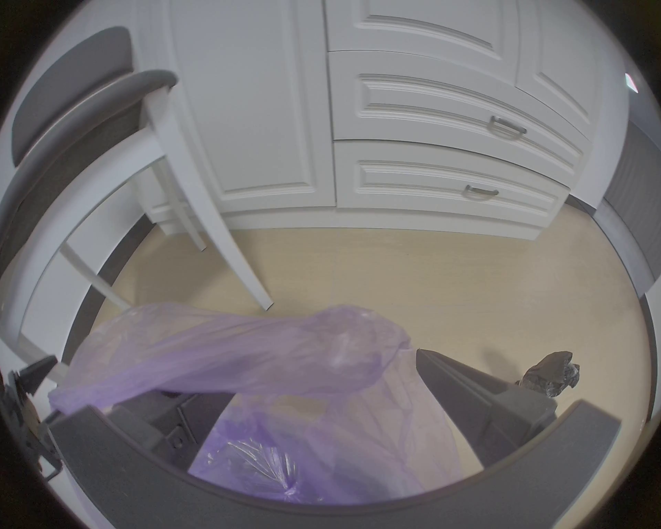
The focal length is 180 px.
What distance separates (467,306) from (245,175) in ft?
2.13

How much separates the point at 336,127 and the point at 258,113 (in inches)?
6.75

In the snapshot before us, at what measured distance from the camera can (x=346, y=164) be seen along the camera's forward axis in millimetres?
382

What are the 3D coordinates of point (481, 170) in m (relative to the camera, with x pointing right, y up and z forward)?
(0.376, 0.233, 0.328)

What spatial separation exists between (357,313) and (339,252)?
182 mm

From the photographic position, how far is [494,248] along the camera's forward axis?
454 mm

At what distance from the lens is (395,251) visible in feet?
1.56

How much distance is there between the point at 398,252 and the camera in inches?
18.59

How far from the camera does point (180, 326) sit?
36.2 cm

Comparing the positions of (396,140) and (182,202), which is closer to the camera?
(396,140)

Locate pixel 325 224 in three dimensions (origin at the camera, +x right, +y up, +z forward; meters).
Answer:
(-0.015, 0.123, 0.546)

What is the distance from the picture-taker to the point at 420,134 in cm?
29.8

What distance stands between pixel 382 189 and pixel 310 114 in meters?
0.24

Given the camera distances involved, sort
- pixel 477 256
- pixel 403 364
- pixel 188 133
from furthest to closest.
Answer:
pixel 477 256 → pixel 188 133 → pixel 403 364

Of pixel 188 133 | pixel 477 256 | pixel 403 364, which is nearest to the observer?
pixel 403 364

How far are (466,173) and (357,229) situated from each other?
13.44 inches

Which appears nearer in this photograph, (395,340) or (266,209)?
(395,340)

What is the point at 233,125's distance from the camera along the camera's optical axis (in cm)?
31.5

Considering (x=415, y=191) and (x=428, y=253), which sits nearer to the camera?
(x=415, y=191)

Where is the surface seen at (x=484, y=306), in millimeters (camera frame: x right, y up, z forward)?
(375, -102, 345)

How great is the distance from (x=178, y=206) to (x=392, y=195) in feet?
1.99

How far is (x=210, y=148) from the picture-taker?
354 mm

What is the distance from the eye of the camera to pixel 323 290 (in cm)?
41.6
